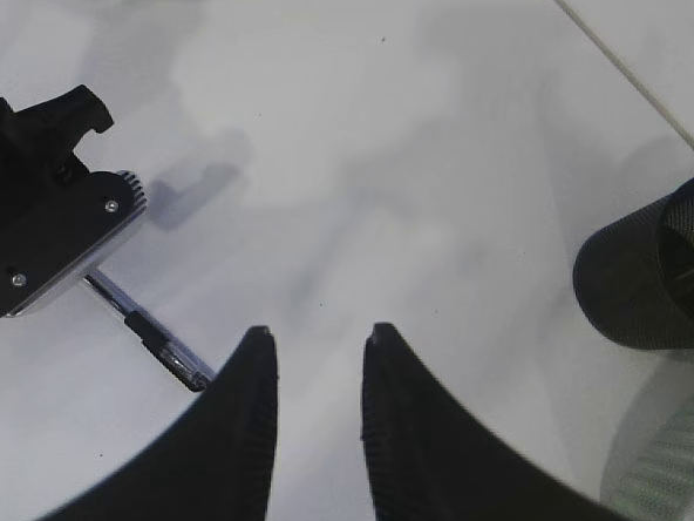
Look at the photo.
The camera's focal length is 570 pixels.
**Question:** The gripper must shift which way to line up with the pen holder at pixel [635, 266], left or right?
**Answer:** Right.

**Question:** Tell me whether the jaws would still fall short of the pen holder at pixel [635, 266] once pushed 35cm along their axis. (Y/N)
**Answer:** N.

